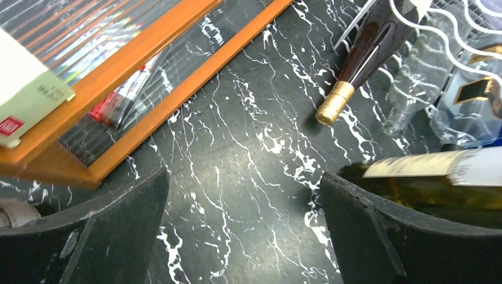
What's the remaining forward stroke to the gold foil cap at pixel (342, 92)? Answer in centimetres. 20.2
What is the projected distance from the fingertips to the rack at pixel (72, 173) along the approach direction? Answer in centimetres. 5.7
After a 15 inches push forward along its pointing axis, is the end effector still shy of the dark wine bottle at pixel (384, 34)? nope
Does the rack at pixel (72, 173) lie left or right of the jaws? left
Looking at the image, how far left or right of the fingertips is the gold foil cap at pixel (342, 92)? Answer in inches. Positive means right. +5.4
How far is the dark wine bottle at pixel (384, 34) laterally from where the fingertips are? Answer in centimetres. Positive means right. +20.6
